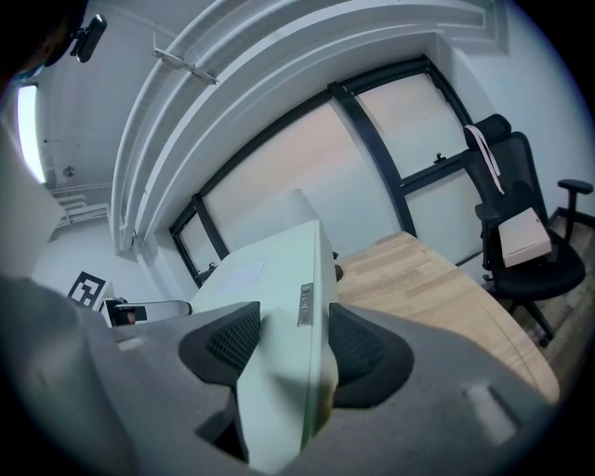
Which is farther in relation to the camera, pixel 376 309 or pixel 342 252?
pixel 342 252

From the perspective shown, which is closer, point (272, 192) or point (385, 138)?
point (385, 138)

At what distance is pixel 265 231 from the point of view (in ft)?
4.040

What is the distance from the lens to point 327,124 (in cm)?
84.0

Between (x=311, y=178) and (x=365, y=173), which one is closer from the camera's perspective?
(x=365, y=173)

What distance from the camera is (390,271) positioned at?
391 mm

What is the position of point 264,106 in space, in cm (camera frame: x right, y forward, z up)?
(-20.3, 70.7, 83.9)

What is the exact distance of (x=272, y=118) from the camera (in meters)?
0.859

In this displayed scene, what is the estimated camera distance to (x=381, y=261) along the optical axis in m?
0.468

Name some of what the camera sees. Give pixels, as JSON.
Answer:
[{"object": "folder", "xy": [280, 308]}]

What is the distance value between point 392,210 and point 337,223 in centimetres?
40.5

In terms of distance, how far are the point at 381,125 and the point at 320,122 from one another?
43.0 cm

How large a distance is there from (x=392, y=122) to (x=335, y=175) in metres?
0.564

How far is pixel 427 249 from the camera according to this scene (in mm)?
367

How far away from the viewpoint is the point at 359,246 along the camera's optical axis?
1.006m

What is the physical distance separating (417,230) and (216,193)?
5.888ft

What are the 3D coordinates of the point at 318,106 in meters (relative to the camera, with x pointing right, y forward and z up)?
(0.165, 0.814, 0.958)

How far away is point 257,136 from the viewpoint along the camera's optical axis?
3.205 feet
